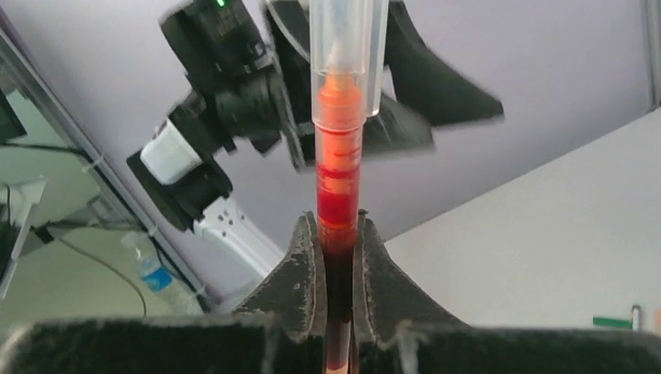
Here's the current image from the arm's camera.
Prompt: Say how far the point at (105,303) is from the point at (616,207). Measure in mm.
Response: ~1067mm

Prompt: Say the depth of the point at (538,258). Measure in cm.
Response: ~71.8cm

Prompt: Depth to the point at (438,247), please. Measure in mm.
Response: ~834mm

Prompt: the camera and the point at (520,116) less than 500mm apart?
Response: Nope

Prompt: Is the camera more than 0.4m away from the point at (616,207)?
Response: Yep

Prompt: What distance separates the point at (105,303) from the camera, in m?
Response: ~1.089m

